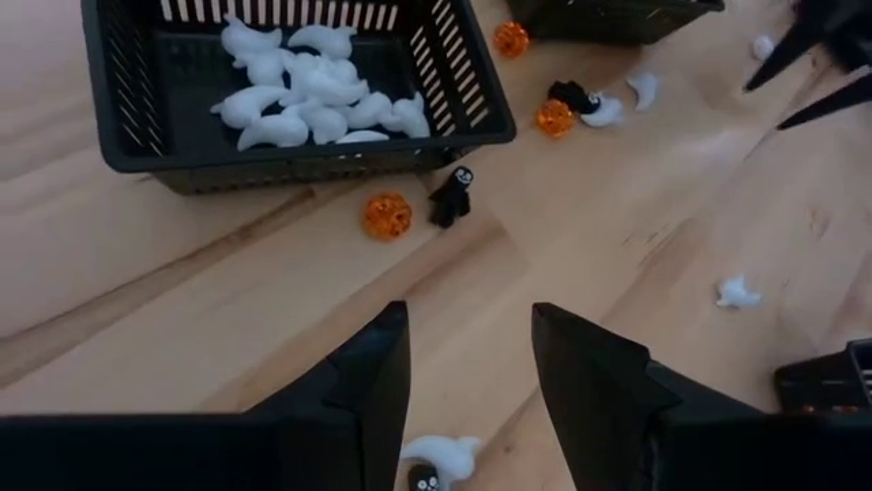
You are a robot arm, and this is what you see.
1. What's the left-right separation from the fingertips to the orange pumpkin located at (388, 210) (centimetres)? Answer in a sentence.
To line the gripper up with the orange pumpkin located at (388, 210), it needs to move 3.5 centimeters left.
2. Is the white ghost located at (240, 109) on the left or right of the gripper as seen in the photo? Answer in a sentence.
For alignment with the white ghost located at (240, 109), the direction of travel is left.
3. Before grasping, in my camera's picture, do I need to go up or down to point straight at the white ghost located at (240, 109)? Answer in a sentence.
To aim directly at the white ghost located at (240, 109), the end effector must shift, in its own camera frame, up.
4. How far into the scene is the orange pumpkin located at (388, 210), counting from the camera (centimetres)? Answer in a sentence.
The orange pumpkin located at (388, 210) has a depth from the camera of 21.5 centimeters.
